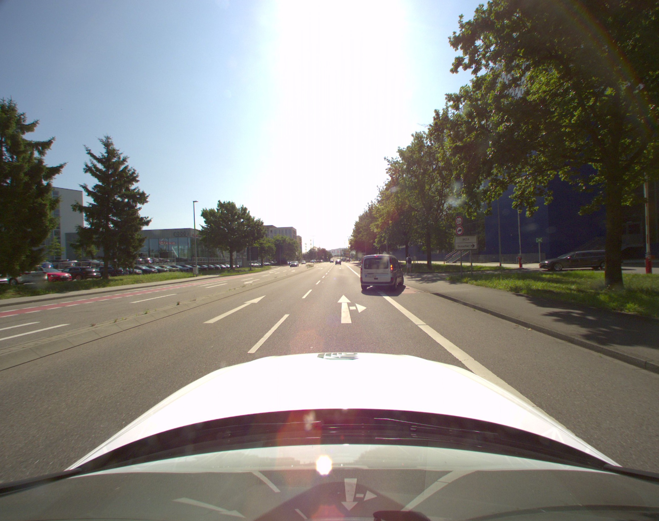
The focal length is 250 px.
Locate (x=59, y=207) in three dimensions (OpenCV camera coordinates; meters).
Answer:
(-18.89, -3.46, 16.96)

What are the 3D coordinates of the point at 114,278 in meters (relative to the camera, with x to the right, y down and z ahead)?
(-21.30, 1.84, 23.92)

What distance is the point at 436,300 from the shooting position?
8907 millimetres

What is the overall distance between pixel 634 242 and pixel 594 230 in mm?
3399

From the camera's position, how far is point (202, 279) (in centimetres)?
3052

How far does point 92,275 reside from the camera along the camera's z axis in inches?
993

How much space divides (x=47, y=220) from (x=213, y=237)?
30610 mm

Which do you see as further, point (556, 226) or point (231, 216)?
point (231, 216)

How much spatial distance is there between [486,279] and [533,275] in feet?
15.0

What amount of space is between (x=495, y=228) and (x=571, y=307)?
37.8 meters

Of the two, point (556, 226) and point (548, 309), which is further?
point (556, 226)

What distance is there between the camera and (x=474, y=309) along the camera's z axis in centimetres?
728

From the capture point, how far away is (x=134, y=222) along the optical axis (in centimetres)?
2290

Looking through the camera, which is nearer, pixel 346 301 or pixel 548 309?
pixel 548 309

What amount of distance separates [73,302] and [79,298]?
3.54 m

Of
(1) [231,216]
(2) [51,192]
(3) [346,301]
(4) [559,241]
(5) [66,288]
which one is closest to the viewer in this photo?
(3) [346,301]

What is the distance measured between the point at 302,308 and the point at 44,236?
66.3 ft

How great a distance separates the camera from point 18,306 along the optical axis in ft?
40.0

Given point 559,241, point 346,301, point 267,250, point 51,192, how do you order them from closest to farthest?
point 346,301 → point 51,192 → point 559,241 → point 267,250

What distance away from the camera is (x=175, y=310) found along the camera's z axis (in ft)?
24.4

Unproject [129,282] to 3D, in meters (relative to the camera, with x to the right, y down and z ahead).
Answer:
(-19.07, 2.17, 22.97)

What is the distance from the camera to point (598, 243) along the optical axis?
2832 centimetres

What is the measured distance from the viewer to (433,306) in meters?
7.89
